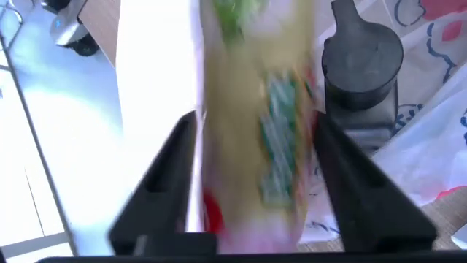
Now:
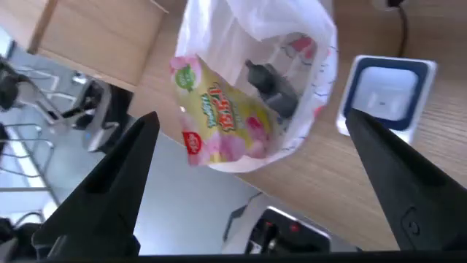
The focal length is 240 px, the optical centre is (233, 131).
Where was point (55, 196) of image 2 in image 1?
[17, 79]
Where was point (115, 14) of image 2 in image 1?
out of view
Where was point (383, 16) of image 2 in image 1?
out of view
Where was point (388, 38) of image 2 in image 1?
out of view
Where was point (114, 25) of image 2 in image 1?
out of view
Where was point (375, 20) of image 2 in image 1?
out of view
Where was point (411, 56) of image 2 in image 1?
out of view
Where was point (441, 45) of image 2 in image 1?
out of view
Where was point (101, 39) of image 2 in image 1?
out of view
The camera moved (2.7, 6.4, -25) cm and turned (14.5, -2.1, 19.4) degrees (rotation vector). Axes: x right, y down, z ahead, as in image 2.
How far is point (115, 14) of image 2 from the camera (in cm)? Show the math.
Match in image 1: out of view, so can't triangulate
Depth by eye ≈ 64.6 cm
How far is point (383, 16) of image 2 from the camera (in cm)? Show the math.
Match in image 1: out of view, so can't triangulate
Depth by eye ≈ 39.1 cm
